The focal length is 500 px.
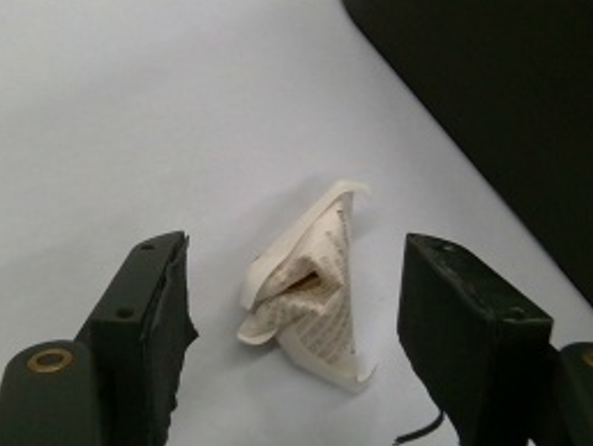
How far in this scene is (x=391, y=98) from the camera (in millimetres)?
172

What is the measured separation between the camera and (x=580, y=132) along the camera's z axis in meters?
0.128

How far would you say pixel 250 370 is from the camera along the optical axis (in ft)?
0.437

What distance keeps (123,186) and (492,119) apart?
0.109 m

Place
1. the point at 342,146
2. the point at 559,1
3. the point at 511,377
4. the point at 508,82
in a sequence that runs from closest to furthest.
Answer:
1. the point at 511,377
2. the point at 559,1
3. the point at 508,82
4. the point at 342,146

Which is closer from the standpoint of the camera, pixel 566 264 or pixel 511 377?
pixel 511 377

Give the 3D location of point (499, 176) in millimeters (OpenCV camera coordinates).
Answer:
(61, -14, 158)

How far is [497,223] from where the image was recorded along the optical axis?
160 millimetres

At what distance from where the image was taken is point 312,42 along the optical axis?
0.575 feet

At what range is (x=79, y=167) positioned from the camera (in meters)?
0.147

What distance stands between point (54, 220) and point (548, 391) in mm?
128

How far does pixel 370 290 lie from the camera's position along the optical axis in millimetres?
147

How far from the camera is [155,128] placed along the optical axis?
0.155m

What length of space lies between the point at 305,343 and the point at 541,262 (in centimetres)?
8.0

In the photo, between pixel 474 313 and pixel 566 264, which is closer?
pixel 474 313

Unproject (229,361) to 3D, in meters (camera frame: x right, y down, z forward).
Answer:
(-0.018, 0.038, 0.133)

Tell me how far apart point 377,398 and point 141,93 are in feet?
0.382

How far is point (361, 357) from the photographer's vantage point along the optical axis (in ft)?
0.457

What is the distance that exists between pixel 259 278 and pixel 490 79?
0.273 ft

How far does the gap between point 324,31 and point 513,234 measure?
92 mm

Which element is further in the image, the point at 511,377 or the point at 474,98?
the point at 474,98

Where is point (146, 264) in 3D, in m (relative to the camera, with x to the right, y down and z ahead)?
(-0.027, 0.007, 0.087)

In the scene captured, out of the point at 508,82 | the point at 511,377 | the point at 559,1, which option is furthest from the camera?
the point at 508,82
